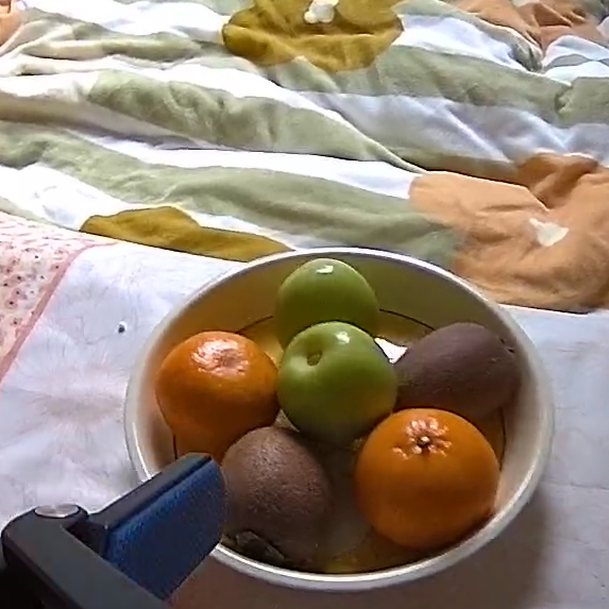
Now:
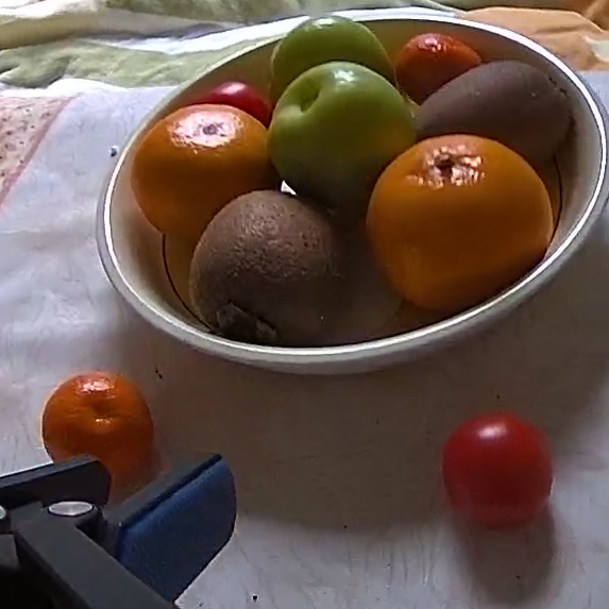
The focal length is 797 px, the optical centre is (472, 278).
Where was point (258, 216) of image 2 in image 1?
[272, 459]
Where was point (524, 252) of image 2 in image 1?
[477, 514]
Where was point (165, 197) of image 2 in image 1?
[187, 414]
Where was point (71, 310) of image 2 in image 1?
[90, 482]
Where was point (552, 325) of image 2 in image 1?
[487, 557]
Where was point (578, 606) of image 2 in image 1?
out of view
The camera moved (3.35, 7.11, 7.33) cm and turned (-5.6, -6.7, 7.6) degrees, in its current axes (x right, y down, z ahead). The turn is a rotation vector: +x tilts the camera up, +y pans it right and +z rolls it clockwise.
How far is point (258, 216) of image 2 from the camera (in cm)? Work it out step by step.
Same point in image 1: (272, 459)
Lens distortion: too large to triangulate
Depth by eye: about 25.4 cm
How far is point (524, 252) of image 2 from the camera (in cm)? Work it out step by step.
Same point in image 1: (477, 514)
Lens distortion: too large to triangulate
Depth by eye: about 25.1 cm
